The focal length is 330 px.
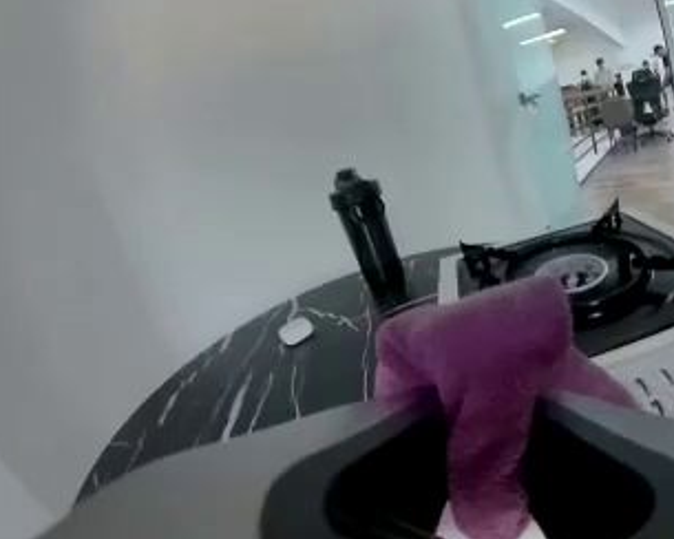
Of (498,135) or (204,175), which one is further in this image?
(498,135)

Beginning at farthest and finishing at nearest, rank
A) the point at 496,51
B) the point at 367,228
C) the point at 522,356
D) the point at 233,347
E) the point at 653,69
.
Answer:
1. the point at 653,69
2. the point at 496,51
3. the point at 233,347
4. the point at 367,228
5. the point at 522,356

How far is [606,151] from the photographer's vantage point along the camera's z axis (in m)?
2.91

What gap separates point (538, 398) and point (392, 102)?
1265mm

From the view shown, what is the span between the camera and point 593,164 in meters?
2.91

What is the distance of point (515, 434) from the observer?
0.09 m

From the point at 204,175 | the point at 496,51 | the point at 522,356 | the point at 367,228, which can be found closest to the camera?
the point at 522,356

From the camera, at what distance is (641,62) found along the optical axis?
6.434ft

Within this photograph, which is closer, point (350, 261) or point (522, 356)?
point (522, 356)

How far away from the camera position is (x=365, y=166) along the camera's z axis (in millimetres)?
1118

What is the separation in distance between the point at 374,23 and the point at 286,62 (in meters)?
0.43

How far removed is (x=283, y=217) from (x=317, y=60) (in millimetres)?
509

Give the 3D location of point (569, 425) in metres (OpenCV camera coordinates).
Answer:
(0.057, 0.045, 0.071)

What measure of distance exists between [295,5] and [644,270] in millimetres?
1182

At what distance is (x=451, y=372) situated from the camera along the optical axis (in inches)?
3.67

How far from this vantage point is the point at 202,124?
0.85 m

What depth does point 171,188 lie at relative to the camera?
0.83 m

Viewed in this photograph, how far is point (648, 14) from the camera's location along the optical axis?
1.48 meters

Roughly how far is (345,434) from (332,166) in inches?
40.82

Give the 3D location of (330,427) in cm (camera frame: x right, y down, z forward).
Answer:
(-0.4, 4.1, 8.9)

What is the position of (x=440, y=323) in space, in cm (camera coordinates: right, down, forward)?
(3.0, 1.7, 9.9)

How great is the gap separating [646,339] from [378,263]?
1.496ft

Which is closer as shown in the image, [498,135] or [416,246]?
[416,246]
